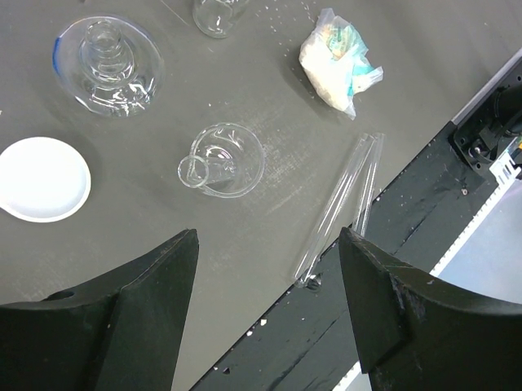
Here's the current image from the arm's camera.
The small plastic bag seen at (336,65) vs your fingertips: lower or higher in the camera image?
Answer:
higher
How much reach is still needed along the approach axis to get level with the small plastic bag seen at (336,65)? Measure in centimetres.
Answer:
21.5 cm
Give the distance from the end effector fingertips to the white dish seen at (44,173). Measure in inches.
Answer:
8.0 in
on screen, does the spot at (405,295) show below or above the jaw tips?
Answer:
below
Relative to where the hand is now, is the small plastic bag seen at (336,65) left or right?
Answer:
right
